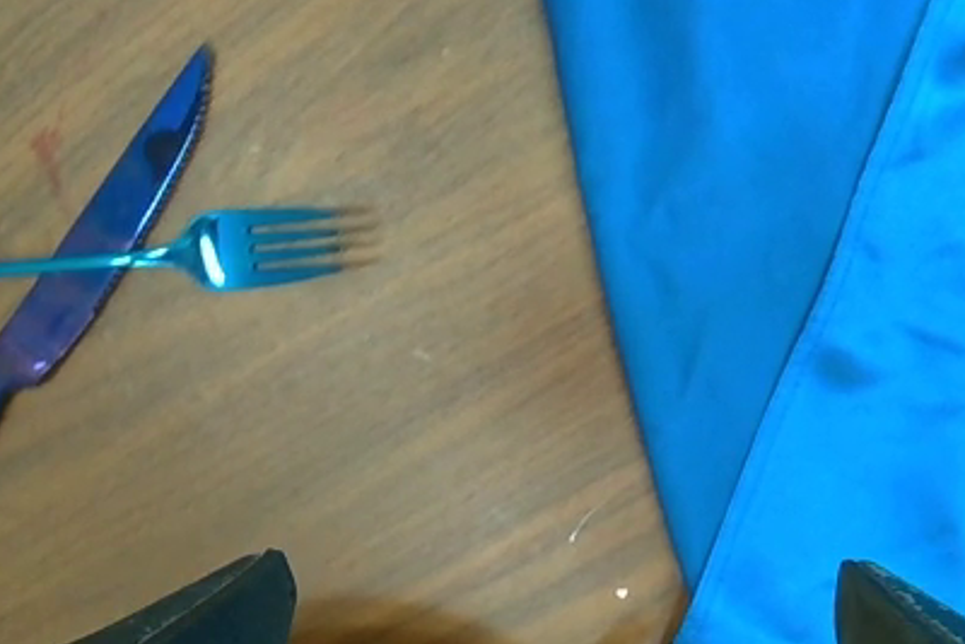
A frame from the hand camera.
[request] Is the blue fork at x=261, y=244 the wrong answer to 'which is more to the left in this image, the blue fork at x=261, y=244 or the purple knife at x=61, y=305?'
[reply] yes
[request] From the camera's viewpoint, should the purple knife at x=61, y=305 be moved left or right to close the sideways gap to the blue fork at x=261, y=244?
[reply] right
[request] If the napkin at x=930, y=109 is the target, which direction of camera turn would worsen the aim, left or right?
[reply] left
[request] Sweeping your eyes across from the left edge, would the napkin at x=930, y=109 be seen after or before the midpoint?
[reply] after
